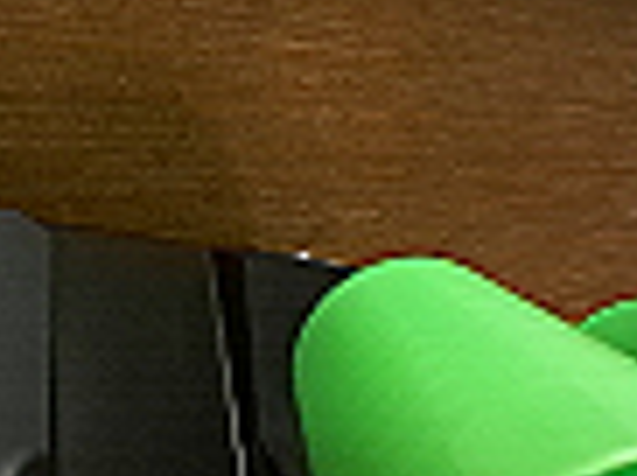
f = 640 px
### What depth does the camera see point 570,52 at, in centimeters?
Its depth is about 169 centimeters.

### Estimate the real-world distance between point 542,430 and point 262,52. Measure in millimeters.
Somewhere around 992 millimeters.

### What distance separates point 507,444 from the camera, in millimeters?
Around 148 millimeters.

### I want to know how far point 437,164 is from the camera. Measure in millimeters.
It's about 1285 millimeters away.

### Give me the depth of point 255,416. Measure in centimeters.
I'd estimate 57 centimeters.

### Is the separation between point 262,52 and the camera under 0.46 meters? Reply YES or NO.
NO

